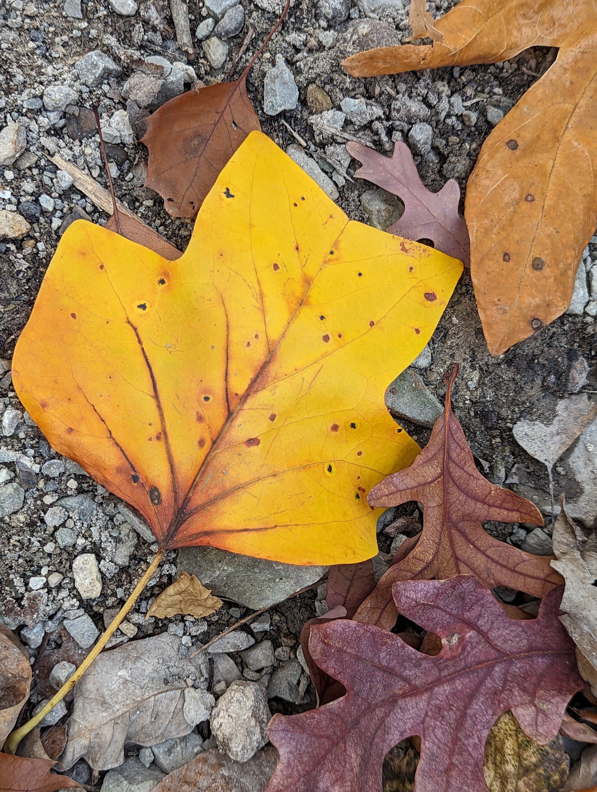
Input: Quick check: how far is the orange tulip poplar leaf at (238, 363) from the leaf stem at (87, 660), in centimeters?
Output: about 10.5 cm
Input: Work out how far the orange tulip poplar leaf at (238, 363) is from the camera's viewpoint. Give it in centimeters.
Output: about 20.2 cm
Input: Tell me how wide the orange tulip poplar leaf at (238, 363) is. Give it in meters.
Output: about 0.128 m
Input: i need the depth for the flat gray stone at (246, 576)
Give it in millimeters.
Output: about 223 mm
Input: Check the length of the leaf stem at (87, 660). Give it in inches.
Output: about 3.1 in
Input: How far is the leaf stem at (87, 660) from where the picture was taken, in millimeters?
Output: about 206 mm
